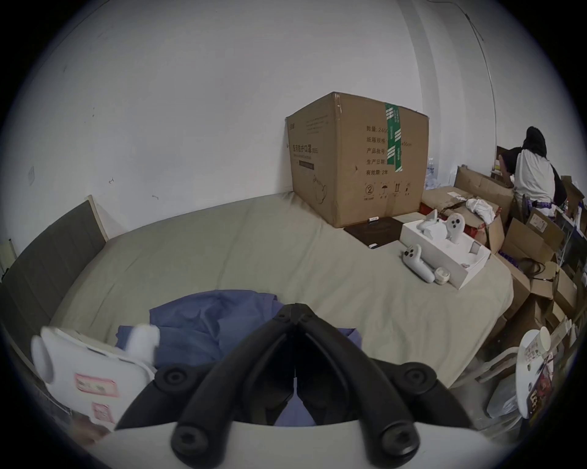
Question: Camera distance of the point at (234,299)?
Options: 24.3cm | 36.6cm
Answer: 36.6cm

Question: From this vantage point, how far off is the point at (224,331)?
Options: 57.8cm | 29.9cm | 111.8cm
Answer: 29.9cm

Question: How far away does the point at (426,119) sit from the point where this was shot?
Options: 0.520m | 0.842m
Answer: 0.520m

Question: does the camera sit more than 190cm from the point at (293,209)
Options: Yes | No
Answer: No

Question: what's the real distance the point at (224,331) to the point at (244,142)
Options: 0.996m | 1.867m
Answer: 0.996m

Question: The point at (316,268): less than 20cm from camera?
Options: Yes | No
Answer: No

